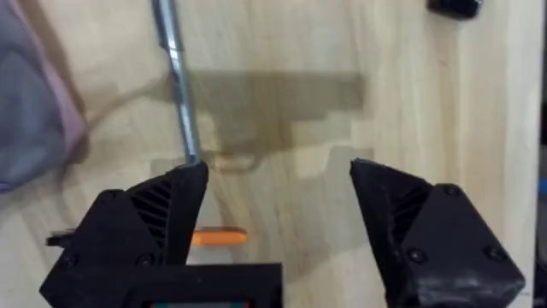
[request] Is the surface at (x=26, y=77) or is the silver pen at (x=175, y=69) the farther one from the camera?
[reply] silver pen at (x=175, y=69)
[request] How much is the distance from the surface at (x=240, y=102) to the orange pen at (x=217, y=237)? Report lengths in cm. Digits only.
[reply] 11.0
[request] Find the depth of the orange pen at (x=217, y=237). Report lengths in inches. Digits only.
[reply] 10.0
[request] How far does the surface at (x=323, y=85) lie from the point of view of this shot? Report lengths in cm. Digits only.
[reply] 25.0
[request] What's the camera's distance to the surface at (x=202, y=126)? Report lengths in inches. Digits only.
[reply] 9.4
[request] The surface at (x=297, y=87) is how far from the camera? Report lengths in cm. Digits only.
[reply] 24.6
